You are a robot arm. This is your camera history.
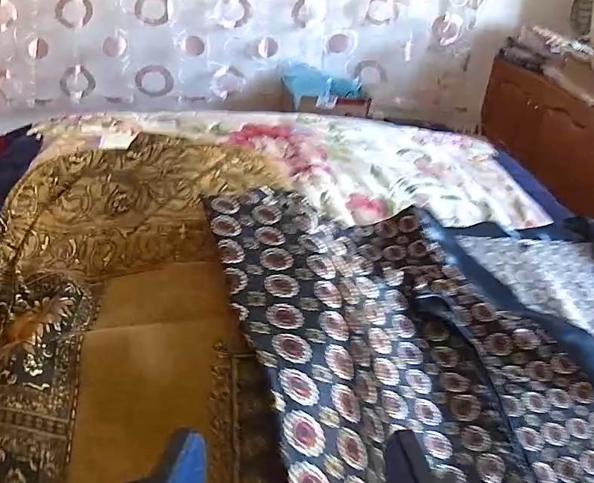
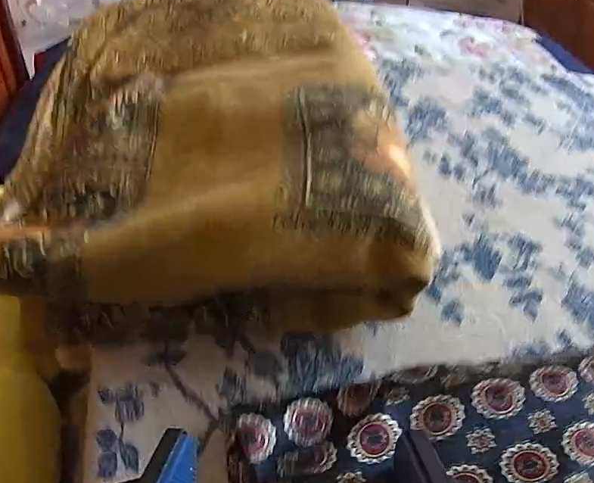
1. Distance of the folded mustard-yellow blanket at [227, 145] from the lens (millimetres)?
176
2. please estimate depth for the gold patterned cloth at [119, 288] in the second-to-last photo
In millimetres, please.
224
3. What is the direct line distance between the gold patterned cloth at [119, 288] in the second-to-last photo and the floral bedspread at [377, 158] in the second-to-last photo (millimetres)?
1054
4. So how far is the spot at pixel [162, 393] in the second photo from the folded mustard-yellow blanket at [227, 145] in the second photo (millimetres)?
95
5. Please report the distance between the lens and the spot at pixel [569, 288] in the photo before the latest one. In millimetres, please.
340
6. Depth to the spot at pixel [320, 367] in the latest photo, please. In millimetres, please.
156
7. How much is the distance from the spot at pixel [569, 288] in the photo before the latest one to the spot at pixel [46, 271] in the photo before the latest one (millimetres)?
380
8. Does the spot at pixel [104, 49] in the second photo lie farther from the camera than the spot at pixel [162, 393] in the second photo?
yes
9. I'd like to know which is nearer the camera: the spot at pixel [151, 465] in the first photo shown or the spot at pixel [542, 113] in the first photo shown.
spot at pixel [151, 465] in the first photo shown
